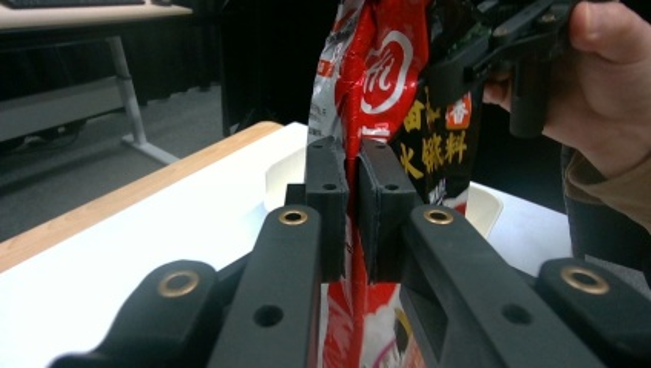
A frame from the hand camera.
If I'm looking through this camera, how far away is the spot at x=118, y=144? 1.82 m
How far off is the spot at x=103, y=243 from the spot at x=118, y=144? 1.71 m
Measure the straight-line distance from the spot at x=16, y=206 to the spot at x=286, y=289. 1.81 m
Give the depth of the spot at x=286, y=289 relative to the camera. 0.06 m
The spot at x=183, y=51 — depth? 2.30 m
How far does the camera sit from the spot at x=29, y=276? 0.34 m
